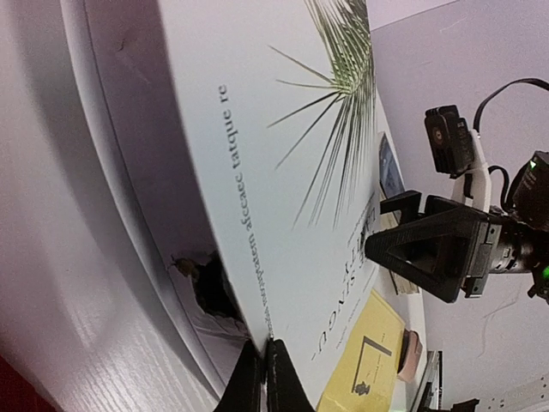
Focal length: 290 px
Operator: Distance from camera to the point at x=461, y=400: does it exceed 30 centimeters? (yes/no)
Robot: Yes.
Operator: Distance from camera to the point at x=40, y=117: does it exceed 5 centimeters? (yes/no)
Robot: Yes.
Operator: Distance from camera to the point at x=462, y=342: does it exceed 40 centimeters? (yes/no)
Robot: Yes.
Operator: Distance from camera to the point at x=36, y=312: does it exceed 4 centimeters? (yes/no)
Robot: Yes.
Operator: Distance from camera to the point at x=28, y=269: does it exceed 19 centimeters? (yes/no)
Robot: No.
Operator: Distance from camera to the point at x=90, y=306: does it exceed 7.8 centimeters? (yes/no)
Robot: Yes.
